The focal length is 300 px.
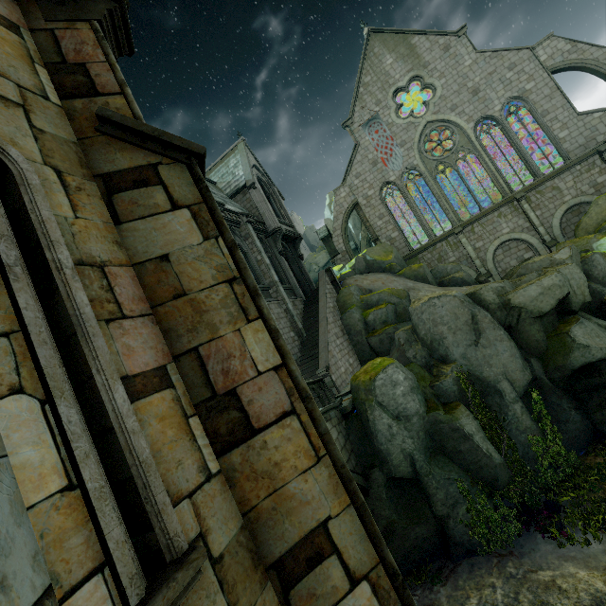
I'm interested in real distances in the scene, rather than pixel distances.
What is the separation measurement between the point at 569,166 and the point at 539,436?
21973 mm

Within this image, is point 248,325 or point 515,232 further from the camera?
point 515,232

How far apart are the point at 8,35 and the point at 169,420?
380cm

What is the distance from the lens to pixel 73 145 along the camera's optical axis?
9.18 feet

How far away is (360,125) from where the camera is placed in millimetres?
28844

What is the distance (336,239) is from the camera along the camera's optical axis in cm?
3027

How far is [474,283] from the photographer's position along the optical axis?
21.9 meters

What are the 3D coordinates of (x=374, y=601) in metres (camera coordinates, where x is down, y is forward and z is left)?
(2.44, 2.47, -0.58)

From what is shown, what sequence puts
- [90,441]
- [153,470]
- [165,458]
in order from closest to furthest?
[90,441], [153,470], [165,458]

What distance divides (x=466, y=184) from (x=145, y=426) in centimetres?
3021

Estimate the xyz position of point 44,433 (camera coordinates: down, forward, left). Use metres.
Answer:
(0.70, 1.63, 1.39)

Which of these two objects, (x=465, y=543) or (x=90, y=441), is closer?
(x=90, y=441)

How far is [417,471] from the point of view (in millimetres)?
10805

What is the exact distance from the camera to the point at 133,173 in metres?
2.93

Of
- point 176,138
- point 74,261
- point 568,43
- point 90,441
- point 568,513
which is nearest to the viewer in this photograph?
point 90,441

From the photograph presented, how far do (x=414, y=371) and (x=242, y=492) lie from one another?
39.9 ft

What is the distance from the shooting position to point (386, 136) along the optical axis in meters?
28.0

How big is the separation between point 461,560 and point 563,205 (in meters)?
25.1

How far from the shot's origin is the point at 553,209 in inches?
922

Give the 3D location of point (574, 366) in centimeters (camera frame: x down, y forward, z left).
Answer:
(245, 1159, -1038)

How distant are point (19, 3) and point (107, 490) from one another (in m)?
4.72

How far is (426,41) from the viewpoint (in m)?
26.3

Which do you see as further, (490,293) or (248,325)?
(490,293)
